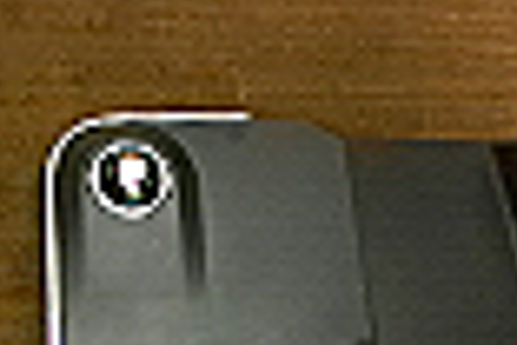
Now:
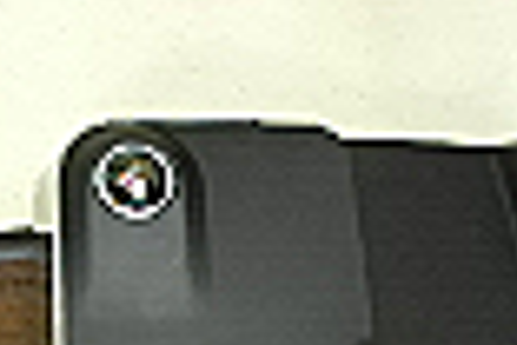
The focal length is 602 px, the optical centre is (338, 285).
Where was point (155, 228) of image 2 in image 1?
[149, 228]
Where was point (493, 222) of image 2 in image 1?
[489, 218]
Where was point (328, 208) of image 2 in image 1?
[323, 206]
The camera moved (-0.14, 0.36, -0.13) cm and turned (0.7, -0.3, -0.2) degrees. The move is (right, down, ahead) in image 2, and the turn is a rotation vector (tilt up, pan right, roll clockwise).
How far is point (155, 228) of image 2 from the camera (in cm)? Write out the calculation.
In image 1: (149, 228)
Lens distortion: small
Corrected for the turn = (149, 228) rotated by (-0.7, 0.3, 0.2) degrees = (153, 235)
Shift in y = 235 - 228 = 7 px, too small to triangulate
Estimated depth ~ 43.5 cm
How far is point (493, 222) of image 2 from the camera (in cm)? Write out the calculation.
In image 1: (489, 218)
Lens distortion: small
Corrected for the turn = (489, 218) rotated by (-0.7, 0.3, 0.2) degrees = (492, 226)
Shift in y = 226 - 222 = 4 px, too small to triangulate
Estimated depth ~ 58.2 cm
